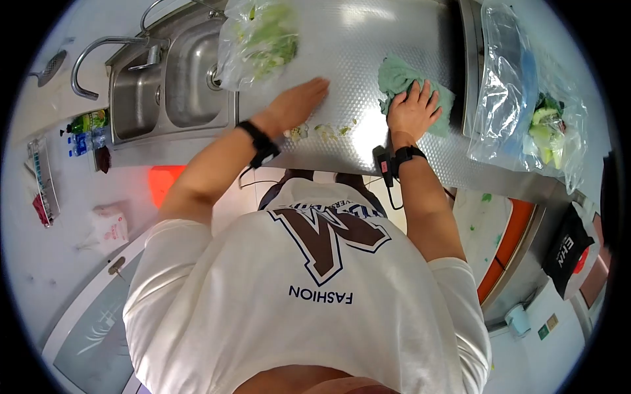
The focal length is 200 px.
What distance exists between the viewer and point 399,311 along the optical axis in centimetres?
16.0

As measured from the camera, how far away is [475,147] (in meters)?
0.313

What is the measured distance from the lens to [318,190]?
1.460 feet

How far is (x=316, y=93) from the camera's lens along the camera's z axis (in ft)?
1.273

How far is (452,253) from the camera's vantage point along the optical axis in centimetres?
21.5

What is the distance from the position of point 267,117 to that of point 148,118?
0.803 m

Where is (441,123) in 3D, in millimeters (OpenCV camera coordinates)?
(315, -193, 378)

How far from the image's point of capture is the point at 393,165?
38.4cm

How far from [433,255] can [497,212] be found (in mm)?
763

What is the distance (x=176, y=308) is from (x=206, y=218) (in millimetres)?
181

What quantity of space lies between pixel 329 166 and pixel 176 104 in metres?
0.543

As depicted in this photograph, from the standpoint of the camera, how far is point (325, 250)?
0.711ft

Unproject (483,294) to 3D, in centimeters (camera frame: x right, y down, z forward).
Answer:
(85.1, 44.2, 63.4)

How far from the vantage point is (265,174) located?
1.310m

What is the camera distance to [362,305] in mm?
174

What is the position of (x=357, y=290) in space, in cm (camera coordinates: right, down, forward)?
(4.8, 8.8, 18.7)
